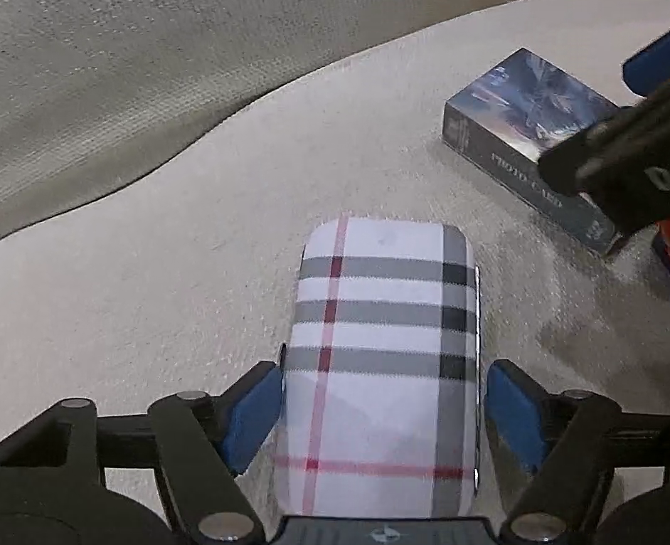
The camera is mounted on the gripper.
Q: From the camera, how far is the surface at (x=398, y=215)? Give it in cm.
A: 21.1 centimetres
Q: From the camera, how far is the sofa seat cushion at (x=98, y=283)? Give it in cm.
A: 20.9 centimetres
Q: From the camera, how far is the plaid case at (x=383, y=376)? Give it in cm.
A: 14.7 centimetres
Q: From the camera, how far is the surface at (x=149, y=173)? Give it in cm.
A: 25.5 centimetres
Q: From the camera, how far is the surface at (x=610, y=4)? Give it in cm.
A: 27.6 centimetres
Q: From the camera, how far is the surface at (x=551, y=96)? Give it in cm.
A: 19.6 centimetres
Q: So how far away from us is the surface at (x=636, y=293) in this picture? Give it in cm.
A: 18.5 centimetres
Q: What's the z-distance of the surface at (x=557, y=331) from the camera? Give it in cm.
A: 18.3 centimetres
